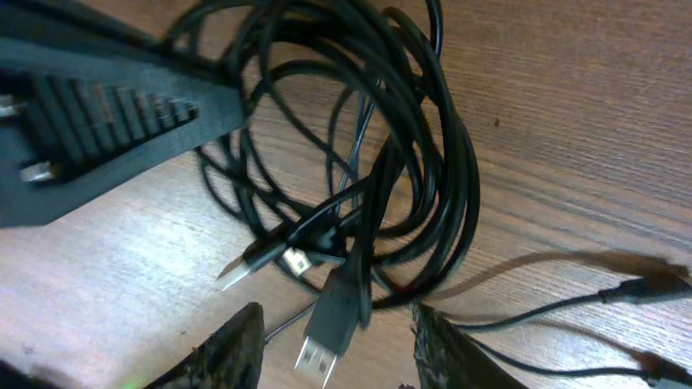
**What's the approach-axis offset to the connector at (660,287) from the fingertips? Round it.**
0.05m

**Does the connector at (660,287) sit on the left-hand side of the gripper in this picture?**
No

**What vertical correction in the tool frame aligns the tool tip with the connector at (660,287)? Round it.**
Down 0.03m

